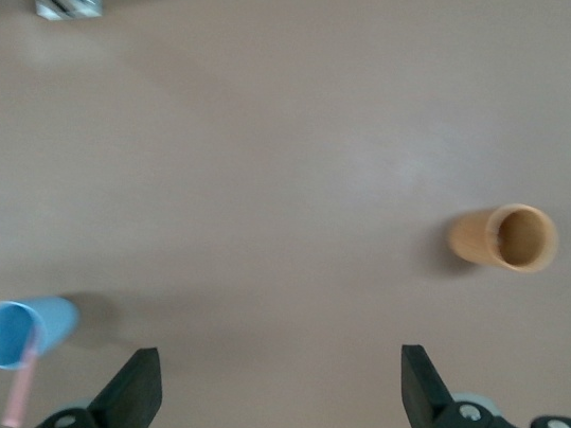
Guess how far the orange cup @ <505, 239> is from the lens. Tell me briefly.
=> 565 millimeters or so.
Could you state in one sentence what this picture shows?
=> The picture shows two cups, one blue and one light brown, on a plain greyish-beige surface in front of a dark robotic gripper.
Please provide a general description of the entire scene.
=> The image presents a view over a plain greyish-beige surface, with dark gripper fingers visible along the bottom edge. A blue cup with a pink stick-like object at its opening is on the left, and a light brown, wood-like cup is on the right. A shiny silvery object is partly visible at the top left.
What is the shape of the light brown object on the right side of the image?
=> It is roughly cylindrical with a round opening.
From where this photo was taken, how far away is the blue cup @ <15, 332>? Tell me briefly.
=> Looks like 560 millimeters.
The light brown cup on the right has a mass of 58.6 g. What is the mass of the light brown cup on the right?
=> 58.6 g
